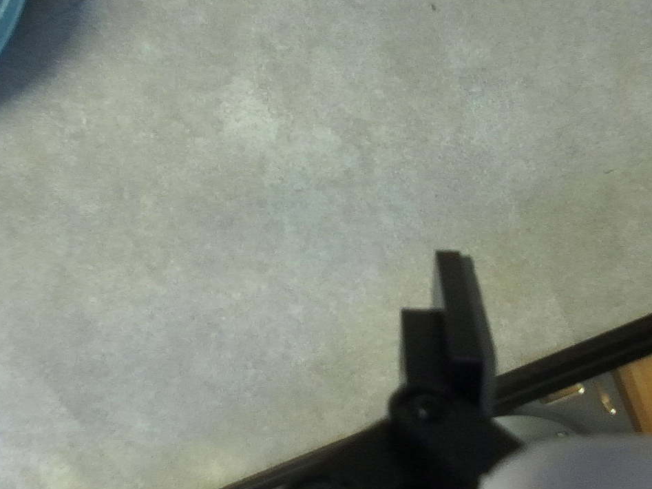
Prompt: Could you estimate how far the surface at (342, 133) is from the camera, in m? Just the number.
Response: 0.386

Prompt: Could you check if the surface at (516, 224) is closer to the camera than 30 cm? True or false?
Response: false

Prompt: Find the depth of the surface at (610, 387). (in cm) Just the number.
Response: 46.4

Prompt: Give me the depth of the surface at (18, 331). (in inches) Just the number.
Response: 17.6

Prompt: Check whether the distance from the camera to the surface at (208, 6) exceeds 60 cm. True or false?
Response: false

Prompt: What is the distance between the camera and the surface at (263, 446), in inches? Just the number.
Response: 19.0

